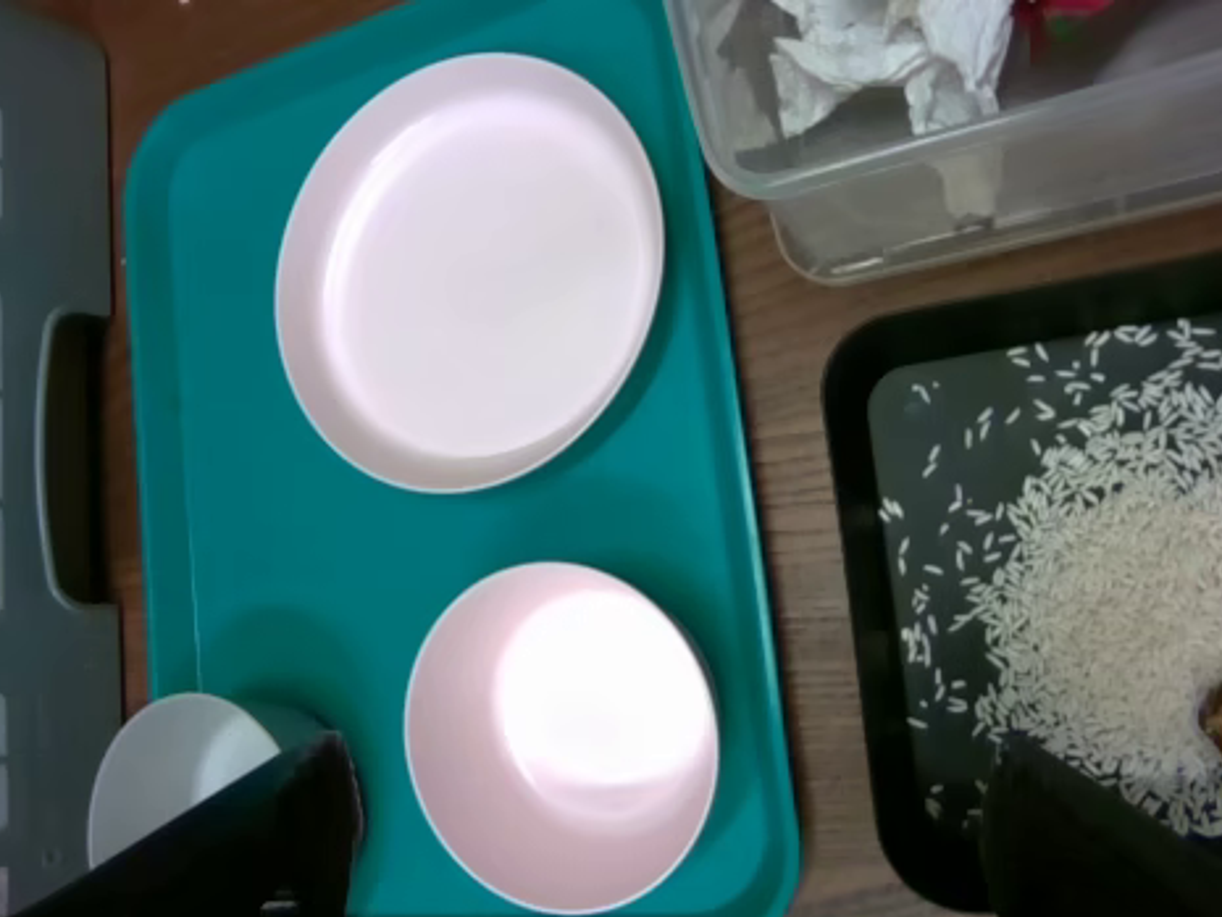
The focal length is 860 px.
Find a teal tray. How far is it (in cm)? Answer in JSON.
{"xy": [308, 560], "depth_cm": 39.4}
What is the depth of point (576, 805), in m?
0.336
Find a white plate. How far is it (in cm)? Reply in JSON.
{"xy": [471, 240], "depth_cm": 37.2}
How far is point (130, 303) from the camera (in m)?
0.426
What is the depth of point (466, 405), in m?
0.367
